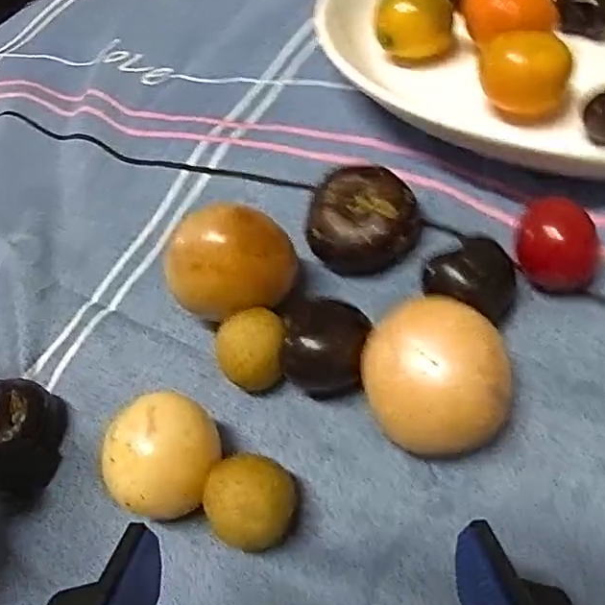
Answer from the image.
[request] To move the view from the shiny red tomato-like sphere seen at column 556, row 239 over to the pale yellow fruit seen at column 161, row 447, should the frame pan left or right?
[reply] left
[request] Would pulling the shiny red tomato-like sphere toward the pale yellow fruit seen at column 161, row 447 mean dragging it to the right in the image?
[reply] no
[request] If the items were listed from top to bottom as they appear in the image, would the pale yellow fruit seen at column 161, row 447 come after the shiny red tomato-like sphere?
[reply] yes
